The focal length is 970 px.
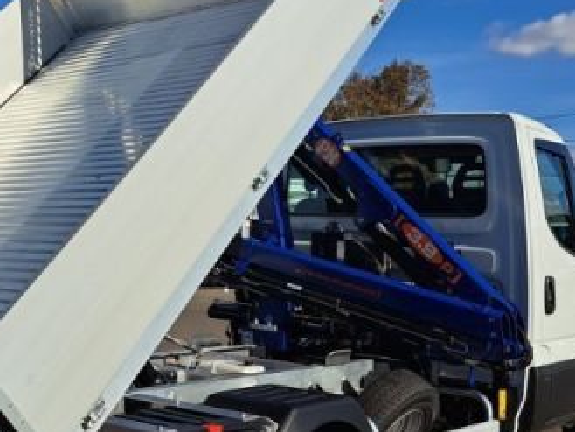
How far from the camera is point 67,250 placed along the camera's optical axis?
2732 mm

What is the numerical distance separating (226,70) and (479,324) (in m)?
2.90

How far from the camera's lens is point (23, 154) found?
437cm

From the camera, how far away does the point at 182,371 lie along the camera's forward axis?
14.4 feet

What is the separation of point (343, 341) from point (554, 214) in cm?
163

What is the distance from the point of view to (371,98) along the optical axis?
45.4 m

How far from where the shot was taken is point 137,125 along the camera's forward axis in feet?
13.4

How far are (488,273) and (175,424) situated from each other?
10.7 feet

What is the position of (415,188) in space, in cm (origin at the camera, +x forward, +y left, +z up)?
(665, -84, 19)

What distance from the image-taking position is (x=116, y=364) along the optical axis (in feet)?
9.50

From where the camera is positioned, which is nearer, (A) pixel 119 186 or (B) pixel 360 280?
(A) pixel 119 186

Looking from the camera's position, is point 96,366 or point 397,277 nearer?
point 96,366

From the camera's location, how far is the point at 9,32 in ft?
16.5

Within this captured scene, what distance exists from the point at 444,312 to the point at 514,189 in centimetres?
102

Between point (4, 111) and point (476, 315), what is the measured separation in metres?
2.85

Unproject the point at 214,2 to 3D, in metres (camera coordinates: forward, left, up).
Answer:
(4.88, 0.37, 1.08)

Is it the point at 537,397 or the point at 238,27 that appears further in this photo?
the point at 537,397

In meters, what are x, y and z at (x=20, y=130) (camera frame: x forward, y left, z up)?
(4.62, 1.31, 0.42)

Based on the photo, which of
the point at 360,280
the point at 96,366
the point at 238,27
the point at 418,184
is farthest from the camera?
the point at 418,184

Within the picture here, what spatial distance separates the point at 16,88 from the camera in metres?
5.05

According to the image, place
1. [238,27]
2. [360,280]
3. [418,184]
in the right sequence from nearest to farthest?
1. [238,27]
2. [360,280]
3. [418,184]

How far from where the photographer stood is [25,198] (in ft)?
13.1

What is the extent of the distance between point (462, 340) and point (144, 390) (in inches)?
96.5
